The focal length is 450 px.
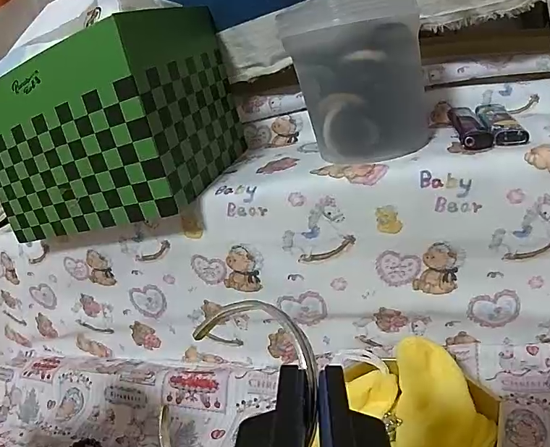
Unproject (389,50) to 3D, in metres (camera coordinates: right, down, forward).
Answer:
(0.067, -0.105, 0.246)

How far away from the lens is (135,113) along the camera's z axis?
25.2 centimetres

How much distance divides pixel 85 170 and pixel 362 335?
0.225 metres

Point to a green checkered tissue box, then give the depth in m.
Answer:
(103, 134), 0.265 m

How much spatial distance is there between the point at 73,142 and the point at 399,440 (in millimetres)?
275

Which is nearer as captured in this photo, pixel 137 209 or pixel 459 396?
pixel 459 396

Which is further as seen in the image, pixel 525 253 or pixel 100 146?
pixel 100 146

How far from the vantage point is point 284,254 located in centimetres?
29.5

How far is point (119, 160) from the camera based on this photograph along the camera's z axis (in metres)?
0.270

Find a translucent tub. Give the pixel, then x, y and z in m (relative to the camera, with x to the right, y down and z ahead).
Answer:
[357, 77], at (0.048, -0.089, 0.255)

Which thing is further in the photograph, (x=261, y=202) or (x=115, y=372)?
(x=115, y=372)

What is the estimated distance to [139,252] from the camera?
0.332m

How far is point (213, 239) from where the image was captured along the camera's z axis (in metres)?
0.304

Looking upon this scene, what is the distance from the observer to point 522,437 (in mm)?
204

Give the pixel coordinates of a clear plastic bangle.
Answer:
[263,314]

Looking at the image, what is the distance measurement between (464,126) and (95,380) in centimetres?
34.4

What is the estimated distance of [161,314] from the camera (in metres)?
0.356

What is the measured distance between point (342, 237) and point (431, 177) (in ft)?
0.224

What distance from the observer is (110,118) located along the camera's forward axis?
258mm

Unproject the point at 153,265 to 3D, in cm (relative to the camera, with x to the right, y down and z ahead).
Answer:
(-9.5, 3.2, 33.5)
